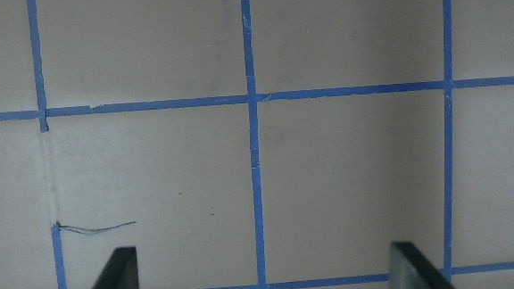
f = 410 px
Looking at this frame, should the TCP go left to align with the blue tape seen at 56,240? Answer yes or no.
yes
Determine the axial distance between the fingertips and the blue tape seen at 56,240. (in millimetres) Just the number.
332
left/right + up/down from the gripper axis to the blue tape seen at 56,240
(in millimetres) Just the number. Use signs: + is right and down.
[-228, 144]
